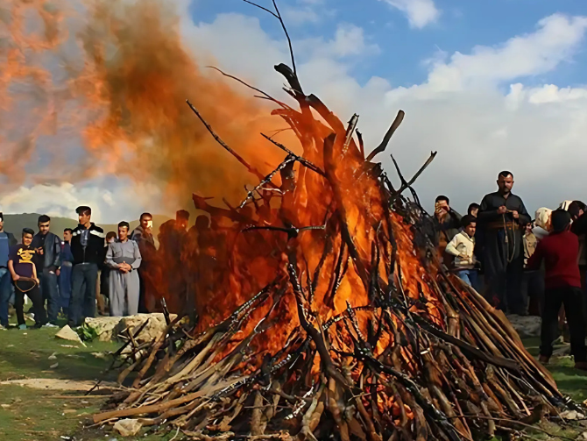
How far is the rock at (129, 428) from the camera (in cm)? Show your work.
Edges: (113, 426), (142, 425)
Real size ≈ 22.3 cm
Apparent size = √((142 - 113)² + (426 - 425)²) = 29 px
Focal length ≈ 720 px
Depth = focal length × real size / apparent size = 720 × 22.3 / 29 = 553.7 cm
